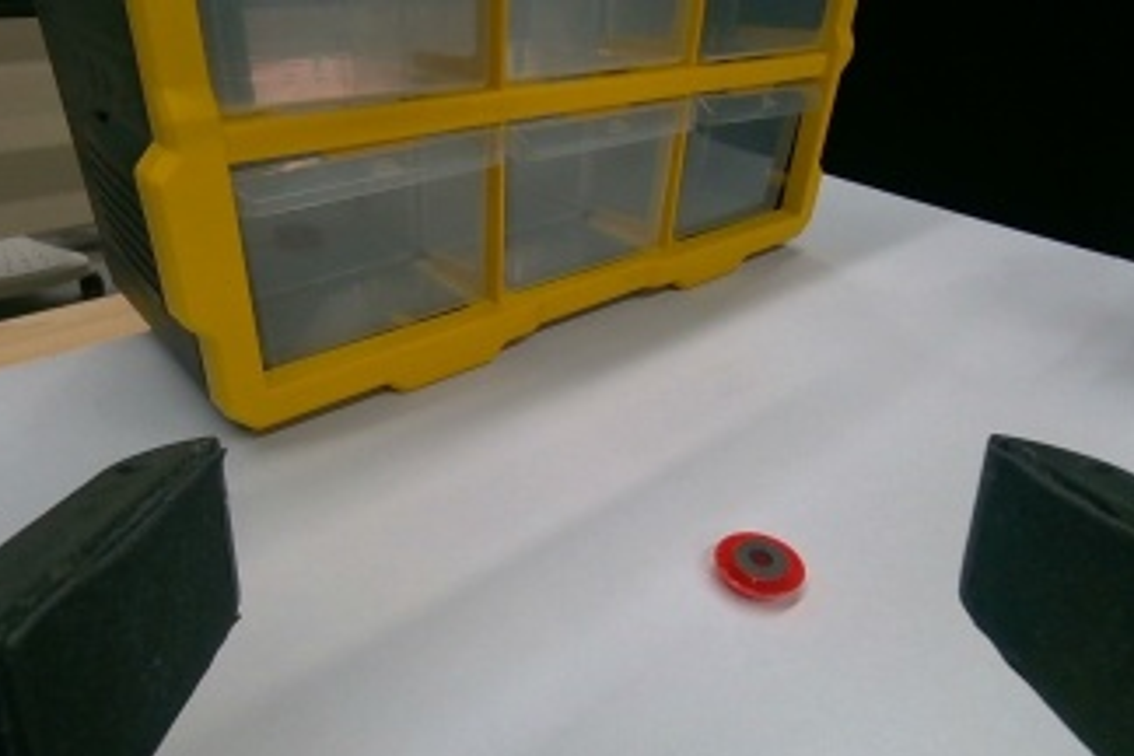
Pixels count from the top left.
Q: Any idea how wide the red disc is?
1) 5.3 centimetres 2) 2.9 centimetres 3) 17.5 centimetres 4) 9.7 centimetres
A: 2
Q: When you look at this picture and think about how far things are from the camera, which would you say is nearer, the red disc or the cabinet?
1) the red disc 2) the cabinet
A: 1
